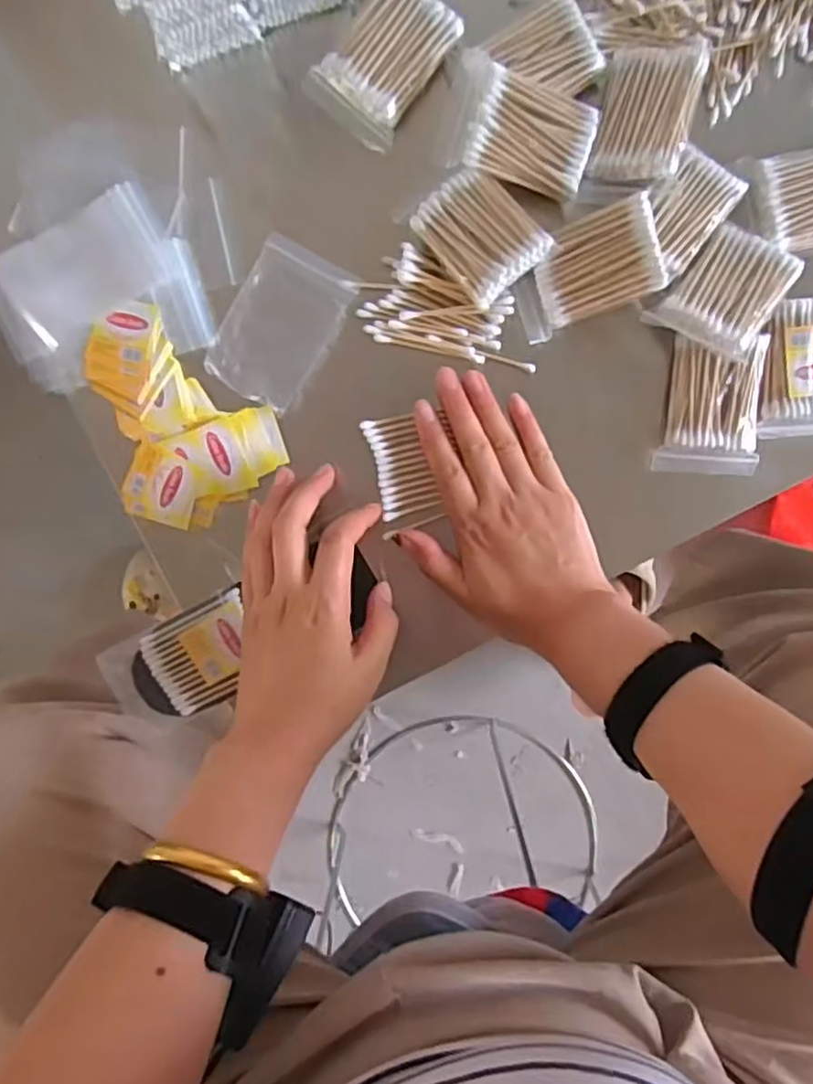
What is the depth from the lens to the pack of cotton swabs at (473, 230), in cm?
42.0
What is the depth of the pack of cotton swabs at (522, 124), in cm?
41.4
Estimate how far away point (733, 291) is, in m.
0.414
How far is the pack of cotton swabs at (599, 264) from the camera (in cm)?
42.0
